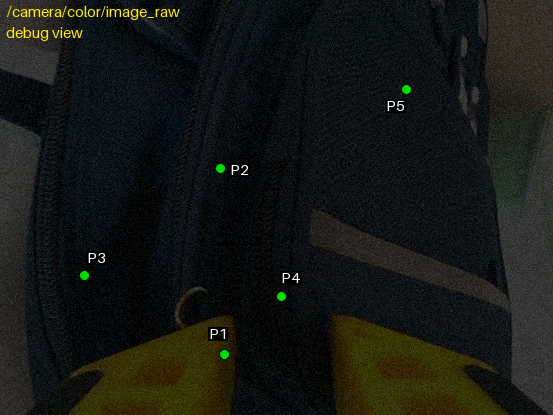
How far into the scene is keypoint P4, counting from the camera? about 0.096 m
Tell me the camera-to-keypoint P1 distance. about 0.077 m
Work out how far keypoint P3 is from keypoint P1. about 0.066 m
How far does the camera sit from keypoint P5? about 0.167 m
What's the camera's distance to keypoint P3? about 0.114 m
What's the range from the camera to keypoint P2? about 0.111 m
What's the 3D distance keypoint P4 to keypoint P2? about 0.045 m
